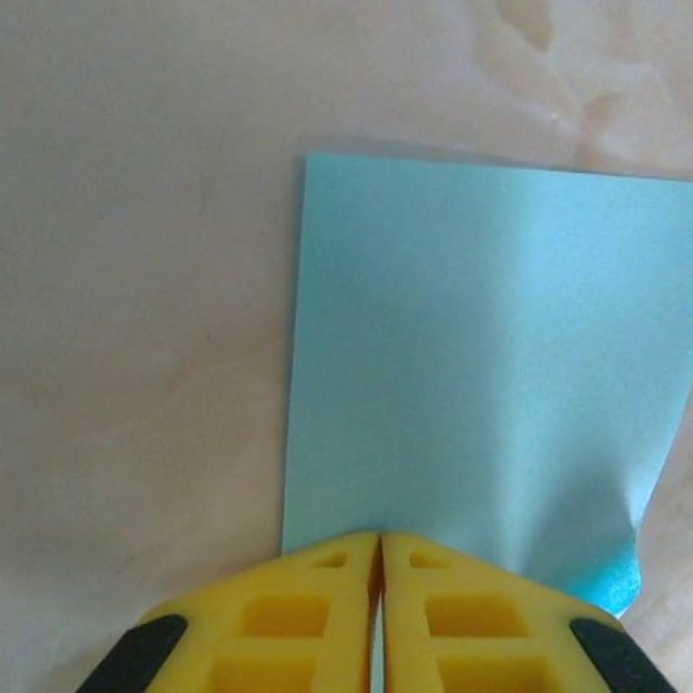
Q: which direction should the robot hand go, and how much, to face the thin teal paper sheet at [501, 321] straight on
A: Right: 19 mm, up: 37 mm
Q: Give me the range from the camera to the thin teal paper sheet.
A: 88 mm
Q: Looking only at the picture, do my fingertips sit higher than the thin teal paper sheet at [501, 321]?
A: No
